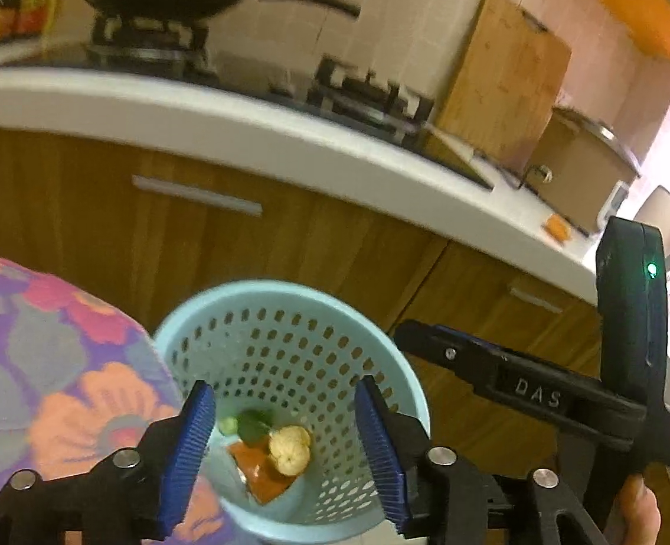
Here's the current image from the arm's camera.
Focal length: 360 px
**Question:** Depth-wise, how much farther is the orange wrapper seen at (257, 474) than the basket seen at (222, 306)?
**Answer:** around 3 inches

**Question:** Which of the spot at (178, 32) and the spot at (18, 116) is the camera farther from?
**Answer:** the spot at (178, 32)

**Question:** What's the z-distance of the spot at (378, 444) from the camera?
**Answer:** around 4 inches

